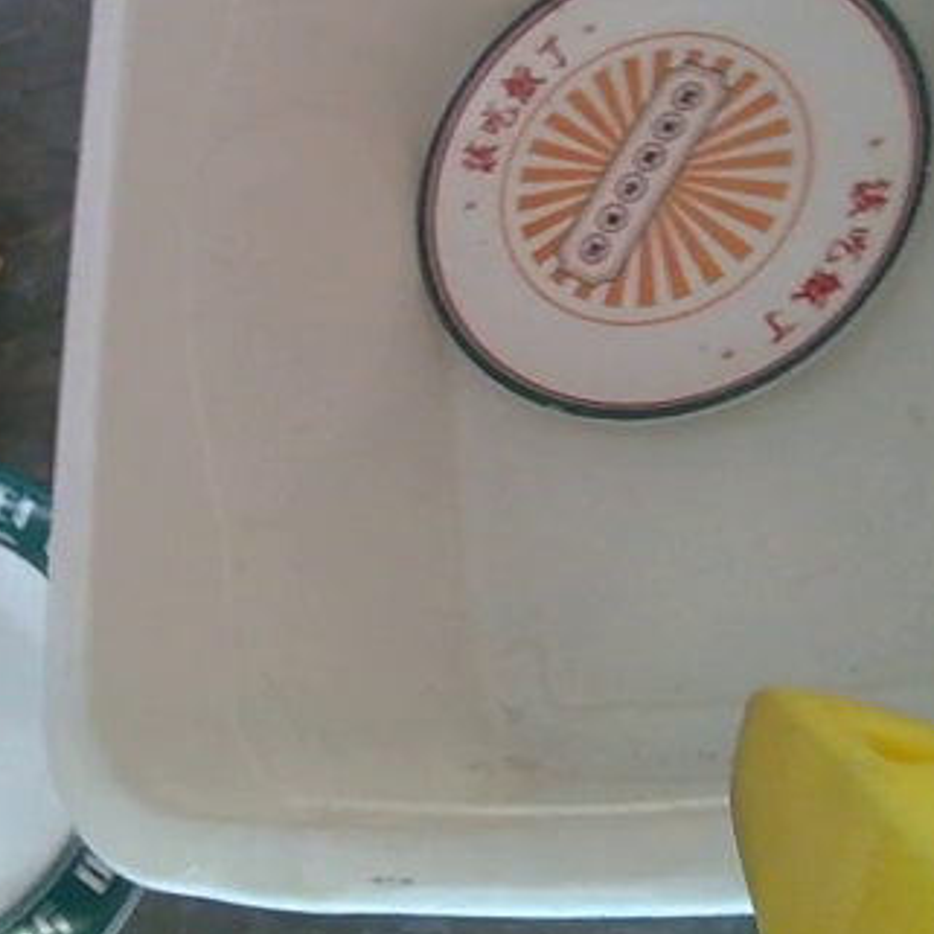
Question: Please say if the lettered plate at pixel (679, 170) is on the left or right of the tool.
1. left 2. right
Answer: 2

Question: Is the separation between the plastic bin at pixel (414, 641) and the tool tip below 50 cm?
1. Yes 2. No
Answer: 1

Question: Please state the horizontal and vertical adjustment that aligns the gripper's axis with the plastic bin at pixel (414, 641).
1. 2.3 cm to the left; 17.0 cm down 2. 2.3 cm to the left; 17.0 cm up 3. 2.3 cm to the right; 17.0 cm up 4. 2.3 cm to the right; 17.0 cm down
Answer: 4

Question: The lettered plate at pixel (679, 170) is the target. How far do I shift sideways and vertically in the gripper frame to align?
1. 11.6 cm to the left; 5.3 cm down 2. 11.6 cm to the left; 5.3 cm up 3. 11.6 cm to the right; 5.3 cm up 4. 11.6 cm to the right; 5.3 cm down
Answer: 4

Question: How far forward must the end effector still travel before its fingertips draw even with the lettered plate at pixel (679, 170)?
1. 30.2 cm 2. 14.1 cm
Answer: 1

